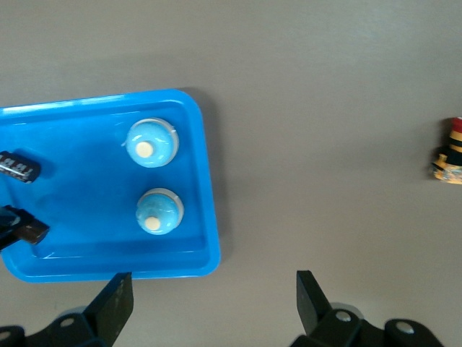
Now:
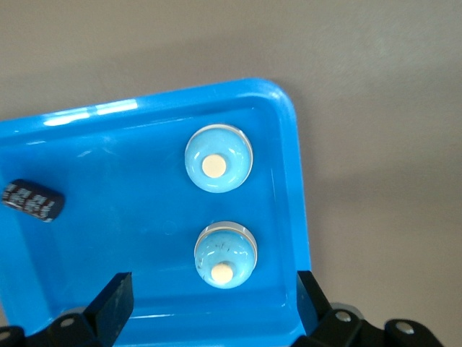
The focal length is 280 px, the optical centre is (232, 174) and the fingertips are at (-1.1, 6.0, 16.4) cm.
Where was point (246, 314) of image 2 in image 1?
[175, 255]
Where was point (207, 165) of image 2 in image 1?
[140, 149]
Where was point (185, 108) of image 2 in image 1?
[127, 107]
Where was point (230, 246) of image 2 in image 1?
[158, 205]
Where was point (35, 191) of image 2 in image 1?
[17, 161]
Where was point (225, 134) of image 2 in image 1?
[154, 127]
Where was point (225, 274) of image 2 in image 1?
[154, 224]
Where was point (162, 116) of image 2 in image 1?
[111, 110]
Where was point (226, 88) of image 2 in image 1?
[153, 95]
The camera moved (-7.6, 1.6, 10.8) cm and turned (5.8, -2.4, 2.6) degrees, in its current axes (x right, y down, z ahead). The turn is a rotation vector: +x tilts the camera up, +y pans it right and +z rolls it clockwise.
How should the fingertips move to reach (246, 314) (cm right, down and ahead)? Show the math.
Match in image 1: (175, 255)
Lens distortion: small
Without the rotation = (175, 255) rotated by (-5.8, 2.4, -2.6) degrees = (190, 288)
Parallax in x = 190 - 246 = -56 px
Pixels from centre = 190 - 232 = -42 px
Depth = (focal length × move right - pixels from centre × move ahead) / parallax = (280 × (-7.6) - (-42) × 10.8) / (-56) = (-2128 - (-453.6)) / (-56) = -1674.4 / (-56) = 29.9 cm
Right of the camera = (x - centre x) × depth / focal length = (246 - 232) × 29.9 / 280 = 1.5 cm
Down from the camera = (y - centre y) × depth / focal length = (314 - 174) × 29.9 / 280 = 14.9 cm
Offset = (right, down, depth) - fingertips = (1.5, 14.9, 29.9) - (-1.1, 6.0, 16.4) = (2.6, 8.9, 13.5) cm
Would closing now pinch that exact spot? no
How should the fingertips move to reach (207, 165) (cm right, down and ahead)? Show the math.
Match in image 1: (140, 149)
Lens distortion: small
Without the rotation = (140, 149) rotated by (-5.8, 2.4, -2.6) degrees = (153, 181)
Parallax in x = 153 - 207 = -54 px
Pixels from centre = 153 - 232 = -79 px
Depth = (focal length × move right - pixels from centre × move ahead) / parallax = (280 × (-7.6) - (-79) × 10.8) / (-54) = (-2128 - (-853.2)) / (-54) = -1274.8 / (-54) = 23.6 cm
Right of the camera = (x - centre x) × depth / focal length = (207 - 232) × 23.6 / 280 = -2.1 cm
Down from the camera = (y - centre y) × depth / focal length = (165 - 174) × 23.6 / 280 = -0.8 cm
Offset = (right, down, depth) - fingertips = (-2.1, -0.8, 23.6) - (-1.1, 6.0, 16.4) = (-1.0, -6.8, 7.2) cm
Would closing now pinch that exact spot? no
